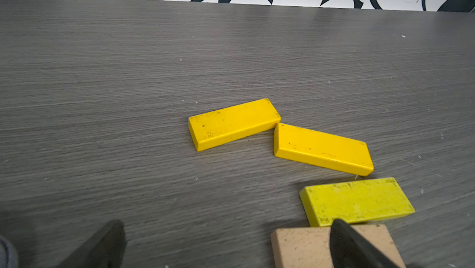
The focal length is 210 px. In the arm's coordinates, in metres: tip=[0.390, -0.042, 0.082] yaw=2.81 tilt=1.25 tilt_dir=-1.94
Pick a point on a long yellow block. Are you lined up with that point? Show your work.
Long yellow block: at (309, 147)
Where the gripper would land if lowered straight down: (208, 267)
Error right in the picture ~ 0.090 m
Error up in the picture ~ 0.088 m
Picture right, in the arm's axes = (cos(yaw), sin(yaw)) = (cos(2.81), sin(2.81)) = (-0.946, 0.326)
Picture up, in the arm's axes = (-sin(yaw), cos(yaw)) = (-0.326, -0.946)
Move = error right * picture right + error up * picture up = 0.090 * (-0.946, 0.326) + 0.088 * (-0.326, -0.946) = (-0.114, -0.054) m
Target = tip + move = (0.390, -0.042) + (-0.114, -0.054) = (0.276, -0.096) m
Length of the move = sqrt((-0.114)**2 + (-0.054)**2) = 0.126 m
Lined up (within 0.02 m)? 0.126 >= 0.02, so no
